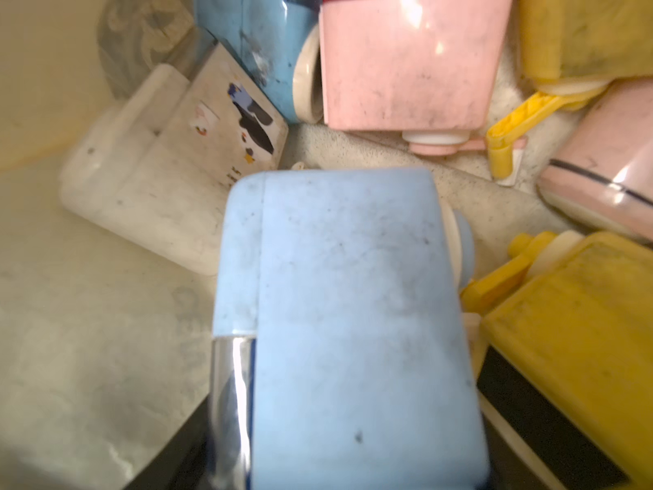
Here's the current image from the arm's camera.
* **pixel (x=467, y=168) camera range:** 16 centimetres
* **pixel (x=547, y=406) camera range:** 9 centimetres
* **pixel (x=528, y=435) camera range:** 10 centimetres
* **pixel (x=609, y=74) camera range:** 10 centimetres
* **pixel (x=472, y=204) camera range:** 16 centimetres
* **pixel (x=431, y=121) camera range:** 12 centimetres
